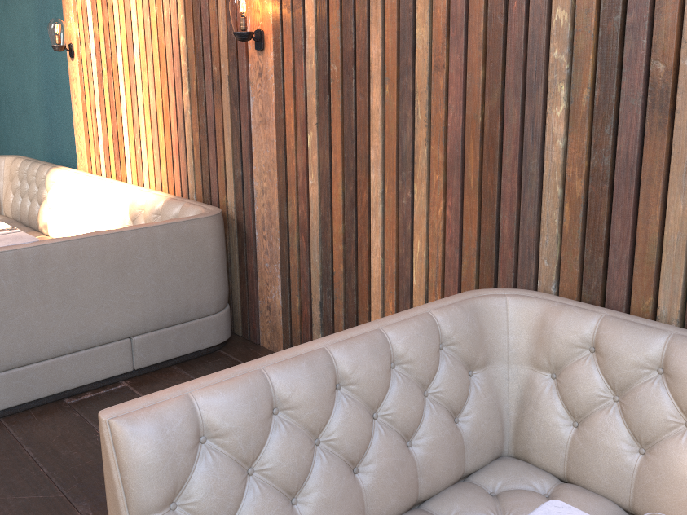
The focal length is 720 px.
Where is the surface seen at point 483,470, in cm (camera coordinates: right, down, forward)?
(50, 76, 261)

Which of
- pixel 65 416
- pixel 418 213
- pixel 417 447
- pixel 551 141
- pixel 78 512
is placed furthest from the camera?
pixel 65 416

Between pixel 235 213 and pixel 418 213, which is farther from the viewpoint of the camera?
pixel 235 213

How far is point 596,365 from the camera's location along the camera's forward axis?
8.13ft

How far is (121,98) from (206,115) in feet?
4.01

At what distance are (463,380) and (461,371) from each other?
0.03m

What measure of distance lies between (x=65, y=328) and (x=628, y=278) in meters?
2.74

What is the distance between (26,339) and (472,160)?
93.1 inches

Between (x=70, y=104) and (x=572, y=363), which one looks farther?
(x=70, y=104)

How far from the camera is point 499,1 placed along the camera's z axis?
274 cm

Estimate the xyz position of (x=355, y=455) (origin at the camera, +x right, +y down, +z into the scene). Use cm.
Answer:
(4, 61, 223)

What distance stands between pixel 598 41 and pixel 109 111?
4.14 metres

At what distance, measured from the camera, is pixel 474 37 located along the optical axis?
2865 mm

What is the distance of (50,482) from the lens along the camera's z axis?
10.1 ft

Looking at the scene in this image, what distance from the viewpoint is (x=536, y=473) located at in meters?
2.56

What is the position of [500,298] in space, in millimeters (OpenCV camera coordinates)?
(592, 154, 2727)

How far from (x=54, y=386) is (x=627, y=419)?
9.21ft

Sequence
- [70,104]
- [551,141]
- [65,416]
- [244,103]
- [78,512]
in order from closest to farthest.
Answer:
[551,141] < [78,512] < [65,416] < [244,103] < [70,104]

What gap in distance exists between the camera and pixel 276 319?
4.35 meters

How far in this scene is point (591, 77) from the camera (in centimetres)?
253

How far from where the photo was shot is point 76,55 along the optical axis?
5925 mm

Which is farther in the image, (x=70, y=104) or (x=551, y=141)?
(x=70, y=104)

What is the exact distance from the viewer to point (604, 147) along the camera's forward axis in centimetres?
254
